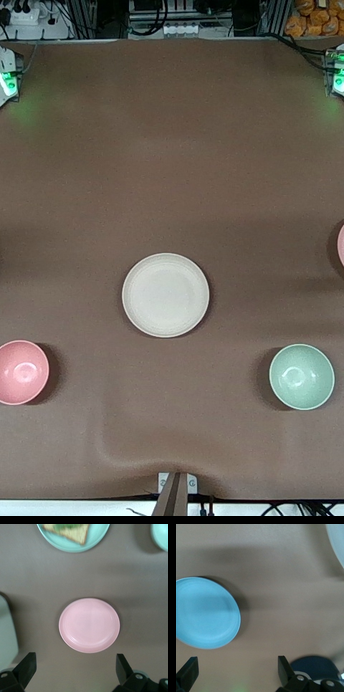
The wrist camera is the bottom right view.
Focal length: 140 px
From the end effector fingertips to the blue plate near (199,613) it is 230 millimetres.
